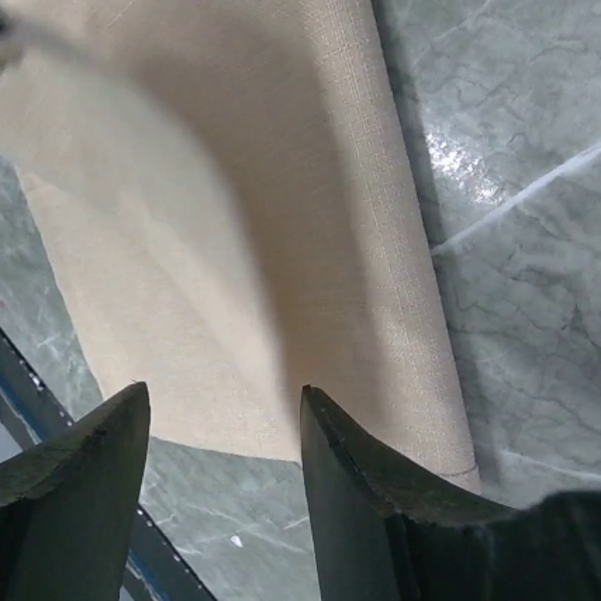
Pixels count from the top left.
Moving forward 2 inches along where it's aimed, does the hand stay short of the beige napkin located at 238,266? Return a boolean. True
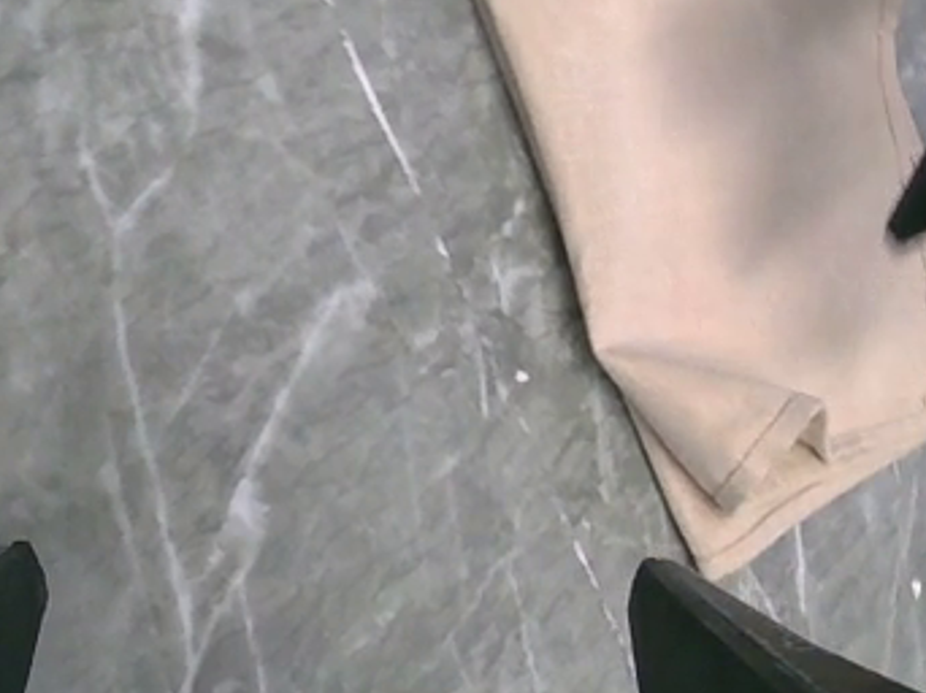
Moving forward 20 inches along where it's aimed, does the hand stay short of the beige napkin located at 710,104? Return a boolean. False
